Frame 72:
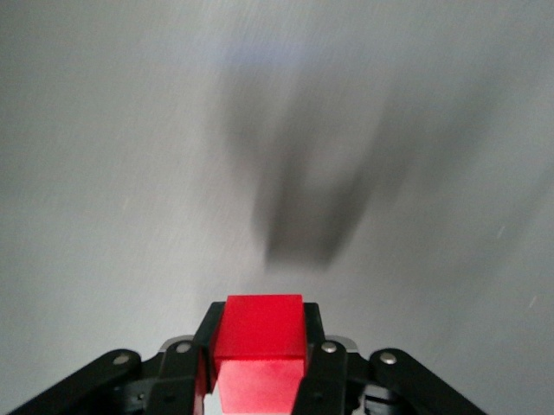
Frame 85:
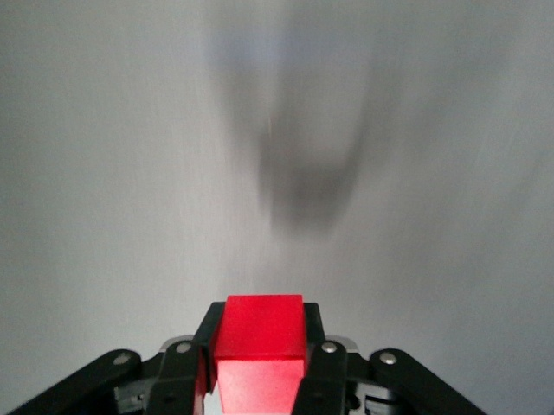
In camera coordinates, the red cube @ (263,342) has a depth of 0.129 metres.
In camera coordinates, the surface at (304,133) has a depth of 0.180 metres.
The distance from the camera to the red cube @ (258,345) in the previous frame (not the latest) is 0.126 metres.
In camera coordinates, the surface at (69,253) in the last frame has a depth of 0.217 metres.
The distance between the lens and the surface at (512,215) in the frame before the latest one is 0.172 metres.
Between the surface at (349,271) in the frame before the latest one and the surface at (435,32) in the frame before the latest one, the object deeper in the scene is the surface at (349,271) in the frame before the latest one.
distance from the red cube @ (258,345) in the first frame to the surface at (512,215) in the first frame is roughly 0.145 metres
